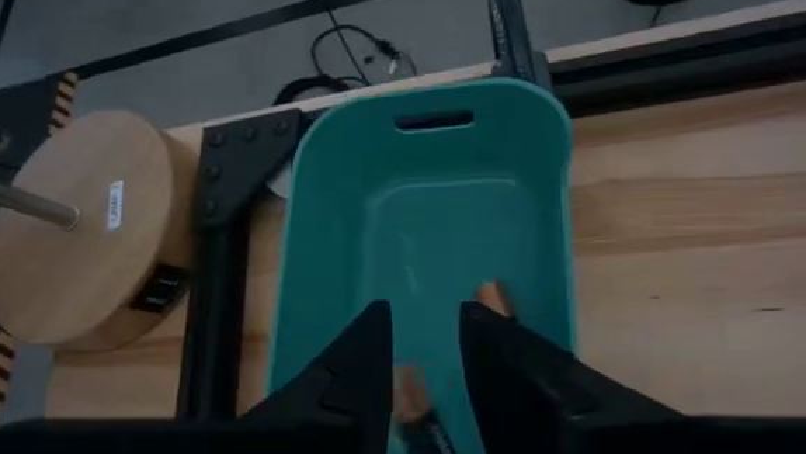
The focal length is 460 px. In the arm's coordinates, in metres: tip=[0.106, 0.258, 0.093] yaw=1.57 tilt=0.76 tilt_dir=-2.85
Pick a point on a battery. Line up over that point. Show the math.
Battery: pixel (414, 397)
Where the gripper would land: (465, 362)
Gap right in the picture ≈ -0.021 m
Gap up in the picture ≈ -0.014 m
Picture right, in the arm's axes = (cos(yaw), sin(yaw)) = (cos(1.57), sin(1.57)) = (0.001, 1.000)
Picture up, in the arm's axes = (-sin(yaw), cos(yaw)) = (-1.000, 0.001)
Move = gap right × picture right + gap up × picture up = -0.021 × (0.001, 1.000) + (-0.014) × (-1.000, 0.001) = (0.014, -0.021) m
New position = tip + move = (0.106, 0.258) + (0.014, -0.021) = (0.120, 0.237) m
Distance to move = √(0.014² + (-0.021)²) = 0.025 m
Lined up already (within 0.02 m)? 0.025 ≥ 0.02, so no
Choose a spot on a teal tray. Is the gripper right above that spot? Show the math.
Teal tray: pixel (421, 196)
Where the gripper would land: (465, 362)
Gap right in the picture ≈ -0.015 m
Gap up in the picture ≈ 0.079 m
Picture right, in the arm's axes = (cos(yaw), sin(yaw)) = (cos(1.57), sin(1.57)) = (0.001, 1.000)
Picture up, in the arm's axes = (-sin(yaw), cos(yaw)) = (-1.000, 0.001)
Move = gap right × picture right + gap up × picture up = -0.015 × (0.001, 1.000) + 0.079 × (-1.000, 0.001) = (-0.079, -0.015) m
New position = tip + move = (0.106, 0.258) + (-0.079, -0.015) = (0.027, 0.243) m
Distance to move = √((-0.079)² + (-0.015)²) = 0.080 m
Lined up (within 0.02 m)? 0.080 ≥ 0.02, so no
